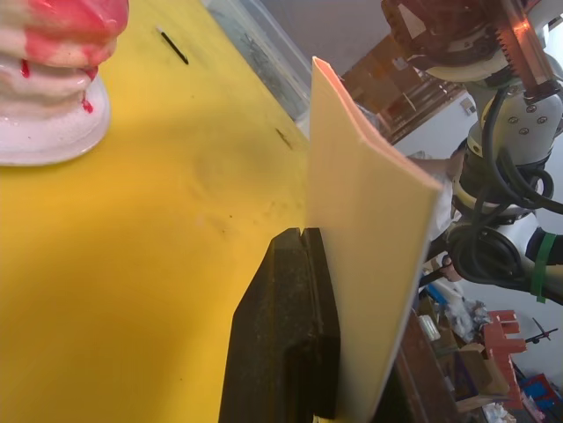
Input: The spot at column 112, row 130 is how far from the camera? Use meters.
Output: 0.195
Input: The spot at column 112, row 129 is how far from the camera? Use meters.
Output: 0.195
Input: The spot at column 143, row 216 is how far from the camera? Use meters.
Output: 0.176
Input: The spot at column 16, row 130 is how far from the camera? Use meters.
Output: 0.135
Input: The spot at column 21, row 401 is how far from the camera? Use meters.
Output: 0.101
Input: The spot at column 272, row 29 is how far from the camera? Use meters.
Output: 0.562
